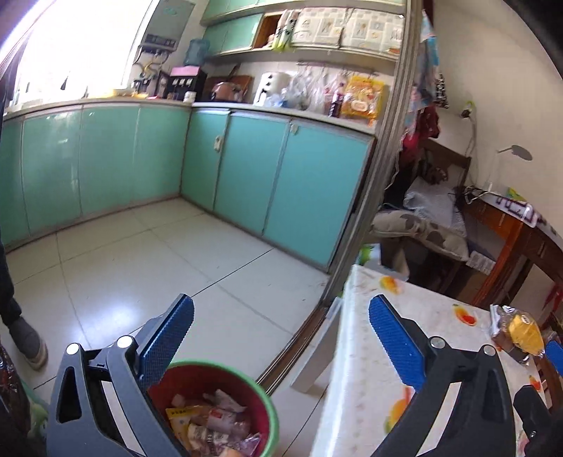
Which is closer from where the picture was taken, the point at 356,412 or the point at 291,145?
the point at 356,412

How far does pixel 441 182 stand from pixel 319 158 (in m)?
0.822

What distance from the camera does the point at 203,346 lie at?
59.6 cm

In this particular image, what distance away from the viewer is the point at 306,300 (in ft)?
3.001

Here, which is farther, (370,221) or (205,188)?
(205,188)

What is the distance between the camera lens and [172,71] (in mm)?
1246

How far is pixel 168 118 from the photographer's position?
116.7 cm

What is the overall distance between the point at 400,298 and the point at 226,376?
33.4 cm

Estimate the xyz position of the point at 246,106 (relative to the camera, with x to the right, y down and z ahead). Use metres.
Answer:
(-0.196, -0.731, 1.042)

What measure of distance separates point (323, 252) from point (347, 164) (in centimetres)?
45.3

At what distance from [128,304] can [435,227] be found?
1.254m

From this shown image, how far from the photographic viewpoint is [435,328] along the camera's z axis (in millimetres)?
250

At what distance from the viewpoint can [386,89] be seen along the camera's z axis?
3.382ft

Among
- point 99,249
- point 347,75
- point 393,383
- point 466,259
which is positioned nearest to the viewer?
point 393,383

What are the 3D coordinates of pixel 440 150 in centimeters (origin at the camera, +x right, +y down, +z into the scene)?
(99.2, -53.8, 100.5)

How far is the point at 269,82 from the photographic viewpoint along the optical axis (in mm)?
1139

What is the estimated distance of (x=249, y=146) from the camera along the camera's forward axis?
113.1 centimetres

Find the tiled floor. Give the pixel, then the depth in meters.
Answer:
[141,264], 0.836 meters
